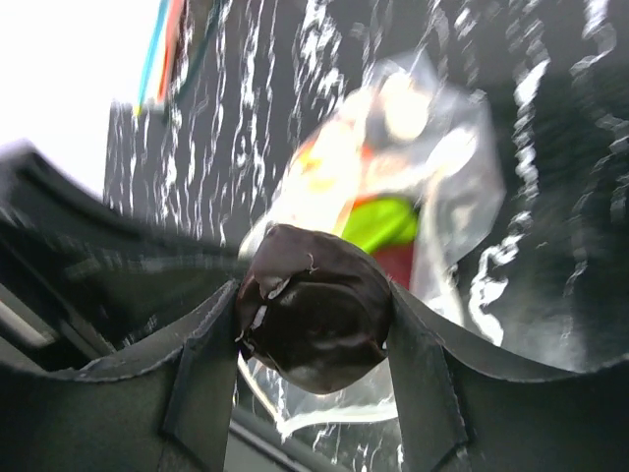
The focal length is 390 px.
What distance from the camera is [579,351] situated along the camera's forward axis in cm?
26.0

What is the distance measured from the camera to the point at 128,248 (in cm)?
15.0

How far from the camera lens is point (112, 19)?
0.58 meters

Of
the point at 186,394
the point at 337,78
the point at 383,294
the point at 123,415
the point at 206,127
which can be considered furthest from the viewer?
the point at 206,127

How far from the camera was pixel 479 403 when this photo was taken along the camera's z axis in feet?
0.20

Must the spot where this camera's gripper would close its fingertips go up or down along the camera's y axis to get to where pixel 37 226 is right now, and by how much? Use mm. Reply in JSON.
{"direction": "up", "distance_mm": 24}

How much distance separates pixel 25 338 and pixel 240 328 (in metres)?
0.07

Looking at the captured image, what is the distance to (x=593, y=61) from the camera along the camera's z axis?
0.26m

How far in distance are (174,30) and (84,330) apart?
569mm

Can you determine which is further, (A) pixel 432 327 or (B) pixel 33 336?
(B) pixel 33 336

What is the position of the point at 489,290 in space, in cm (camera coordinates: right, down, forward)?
(13.3, 3.9, 29.7)

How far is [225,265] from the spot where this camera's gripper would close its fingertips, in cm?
5.1

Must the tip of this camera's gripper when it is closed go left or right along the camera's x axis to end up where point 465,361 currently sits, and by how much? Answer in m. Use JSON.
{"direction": "right", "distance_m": 0.030}

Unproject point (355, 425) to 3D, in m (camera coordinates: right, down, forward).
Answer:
(0.035, 0.178, 0.369)

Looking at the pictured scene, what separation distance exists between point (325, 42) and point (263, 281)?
359 millimetres

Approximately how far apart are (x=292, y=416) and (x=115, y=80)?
600mm

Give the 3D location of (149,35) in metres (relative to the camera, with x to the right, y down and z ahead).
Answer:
(-0.245, -0.297, 0.554)

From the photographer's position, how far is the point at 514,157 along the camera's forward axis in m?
0.29

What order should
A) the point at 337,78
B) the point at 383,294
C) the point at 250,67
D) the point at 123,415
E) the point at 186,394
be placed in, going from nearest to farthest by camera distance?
the point at 123,415 → the point at 186,394 → the point at 383,294 → the point at 337,78 → the point at 250,67

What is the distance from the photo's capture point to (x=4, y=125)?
63.9cm

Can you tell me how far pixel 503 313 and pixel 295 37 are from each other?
0.36 metres

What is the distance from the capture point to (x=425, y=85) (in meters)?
0.33

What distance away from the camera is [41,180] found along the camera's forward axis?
0.14 metres

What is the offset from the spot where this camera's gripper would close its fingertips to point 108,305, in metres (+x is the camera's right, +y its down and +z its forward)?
(-0.083, 0.007, 0.005)

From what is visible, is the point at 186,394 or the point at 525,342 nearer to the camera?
the point at 186,394

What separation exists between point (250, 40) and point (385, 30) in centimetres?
19.7

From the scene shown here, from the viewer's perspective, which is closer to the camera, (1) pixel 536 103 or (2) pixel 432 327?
(2) pixel 432 327
